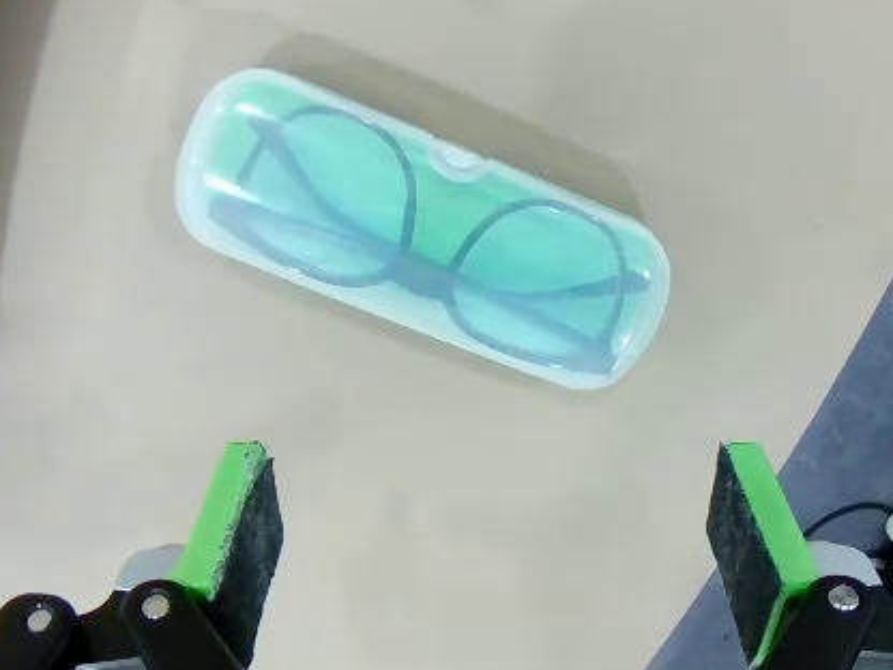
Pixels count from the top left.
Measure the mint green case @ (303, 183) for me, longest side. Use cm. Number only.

16.5

